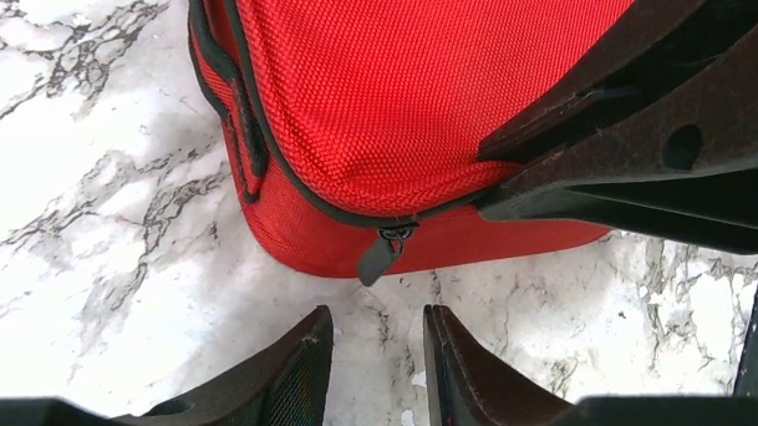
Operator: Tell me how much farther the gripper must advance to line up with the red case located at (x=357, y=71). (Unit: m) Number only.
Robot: 0.052
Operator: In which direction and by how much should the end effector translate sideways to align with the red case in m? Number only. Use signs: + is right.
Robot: -0.006
